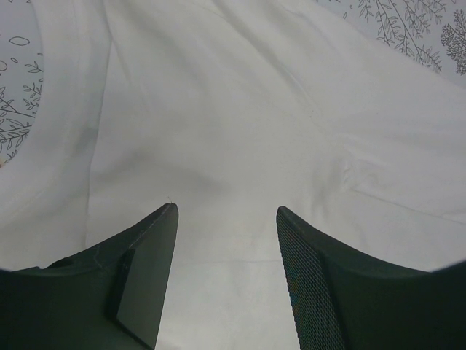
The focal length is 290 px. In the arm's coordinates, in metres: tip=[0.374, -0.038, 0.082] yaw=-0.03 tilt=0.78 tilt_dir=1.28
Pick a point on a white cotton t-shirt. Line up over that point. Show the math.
White cotton t-shirt: pixel (240, 109)
Spot straight below the gripper: (203, 190)
Error right in the picture ≈ 0.027 m
Error up in the picture ≈ 0.059 m
Picture right, in the arm's axes = (cos(yaw), sin(yaw)) = (cos(-0.03), sin(-0.03)) = (1.000, -0.030)
Picture up, in the arm's axes = (-sin(yaw), cos(yaw)) = (0.030, 1.000)
Move = error right × picture right + error up × picture up = 0.027 × (1.000, -0.030) + 0.059 × (0.030, 1.000) = (0.029, 0.058) m
Goal = tip + move = (0.374, -0.038) + (0.029, 0.058) = (0.403, 0.020) m
Length of the move = √(0.029² + 0.058²) = 0.065 m
Lined up to begin with (within 0.02 m)? 0.065 ≥ 0.02, so no
